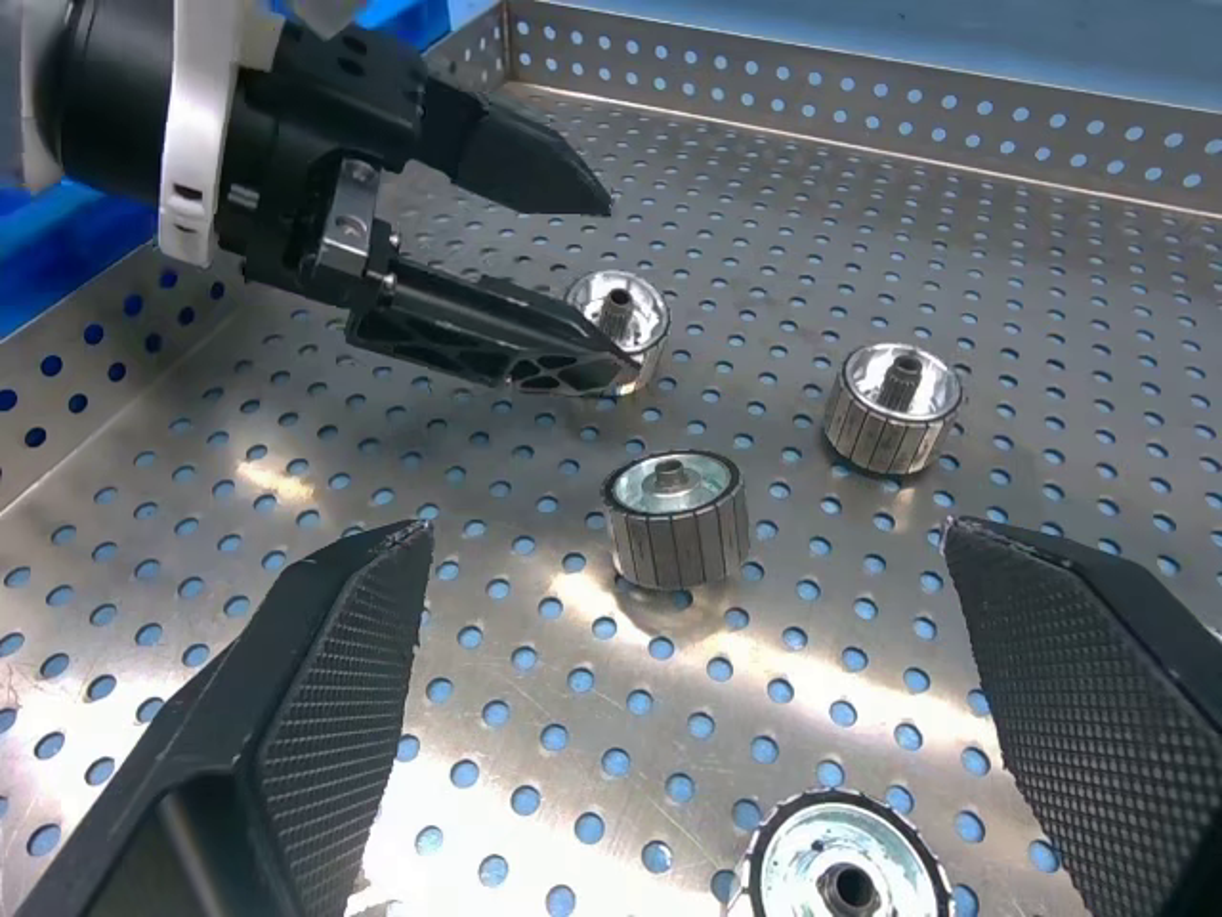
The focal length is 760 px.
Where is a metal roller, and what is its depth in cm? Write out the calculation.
Location: (676, 505)
Opposite edges: (611, 532), (745, 507)
Size in pixels = √((745 - 611)² + (532 - 507)²) = 136 px
Real size ≈ 3.4 cm
Depth = focal length × real size / size in pixels = 760 × 3.4 / 136 = 19.0 cm
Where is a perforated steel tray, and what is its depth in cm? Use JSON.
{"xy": [604, 734], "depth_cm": 18.2}
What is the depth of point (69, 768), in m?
0.177
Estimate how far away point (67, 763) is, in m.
0.177
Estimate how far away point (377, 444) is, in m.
0.244
